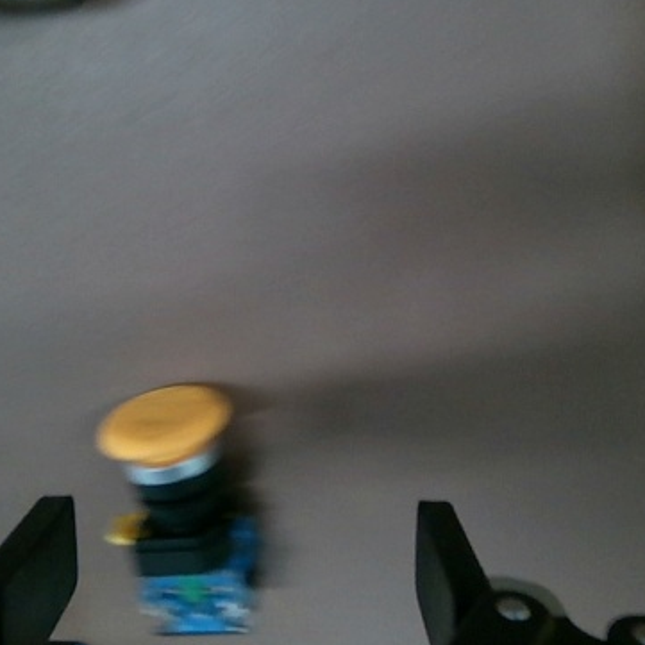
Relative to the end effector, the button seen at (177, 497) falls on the left.
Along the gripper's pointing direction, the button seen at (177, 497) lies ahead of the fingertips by 0.045 m.
